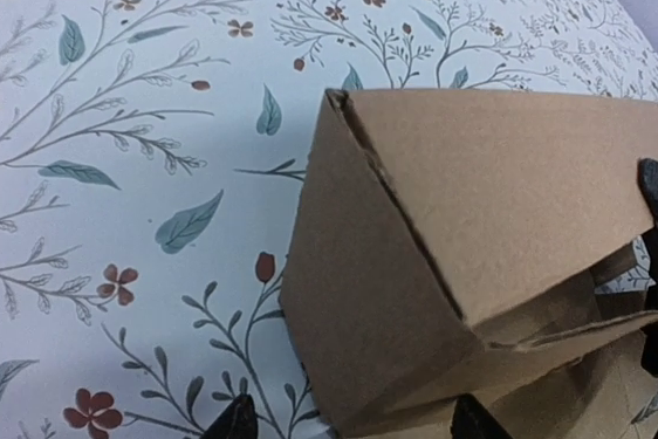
<question>Before approaching the cardboard at (460, 211), how far must I move horizontally and vertically to be lined up, in inches? Digits only. Count right and down as positive.</question>
<answer>(0.7, -2.2)</answer>
